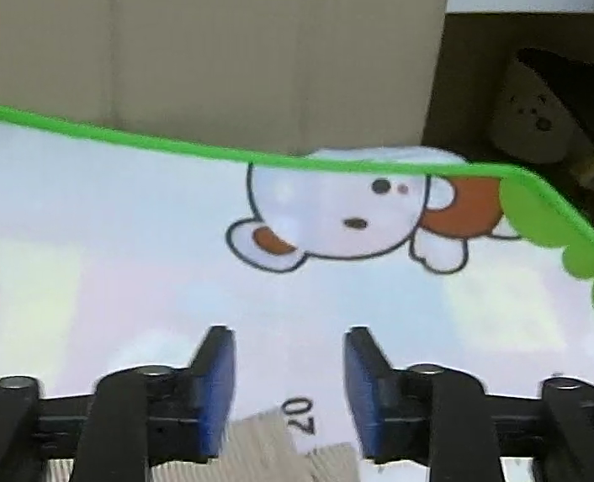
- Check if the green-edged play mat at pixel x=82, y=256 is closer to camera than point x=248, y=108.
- yep
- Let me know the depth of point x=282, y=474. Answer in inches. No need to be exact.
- approx. 14 inches
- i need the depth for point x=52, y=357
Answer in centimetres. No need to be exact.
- approx. 42 centimetres
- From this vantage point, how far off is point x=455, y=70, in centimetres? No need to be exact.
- approx. 141 centimetres
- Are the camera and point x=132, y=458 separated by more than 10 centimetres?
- nope
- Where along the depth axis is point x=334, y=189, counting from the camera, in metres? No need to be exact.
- approx. 0.57 metres
